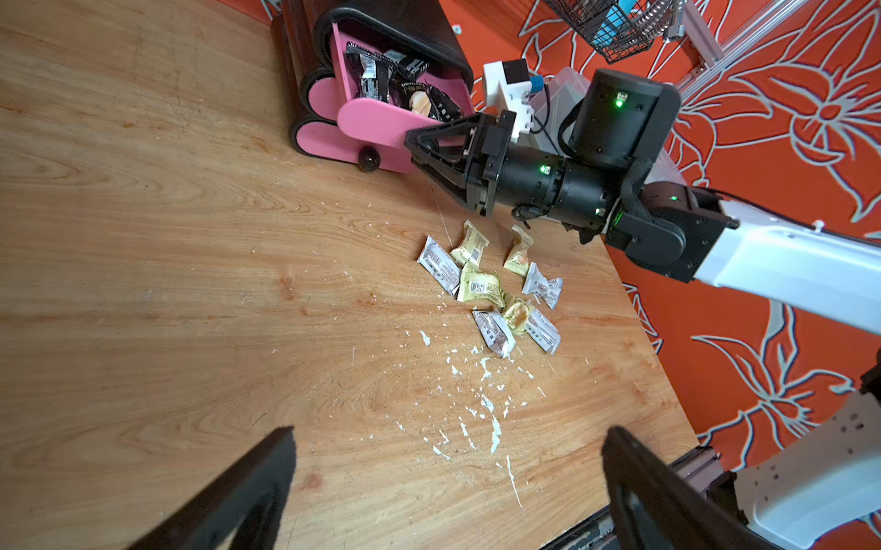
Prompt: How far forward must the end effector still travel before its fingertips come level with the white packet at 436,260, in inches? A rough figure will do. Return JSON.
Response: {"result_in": 13}

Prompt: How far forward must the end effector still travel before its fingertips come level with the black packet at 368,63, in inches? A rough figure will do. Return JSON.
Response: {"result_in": 13}

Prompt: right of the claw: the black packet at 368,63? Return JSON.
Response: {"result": false}

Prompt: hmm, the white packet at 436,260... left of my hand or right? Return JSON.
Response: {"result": "left"}

